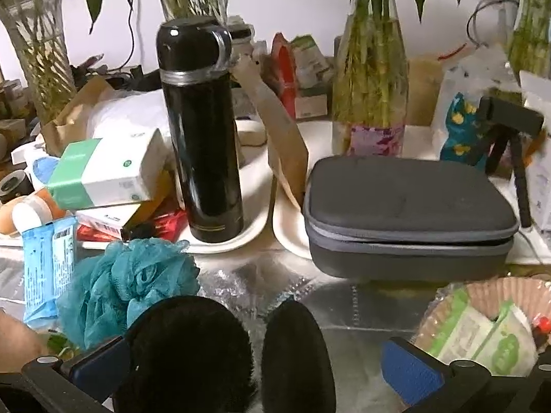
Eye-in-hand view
In this image, is the black flask narrower than 0.03 m? (Y/N)
Answer:
N
Compute the depth of the black flask in camera coordinates.
Answer:
0.346 m
How far back from the lens is the grey zip case?
Answer:
0.327 m
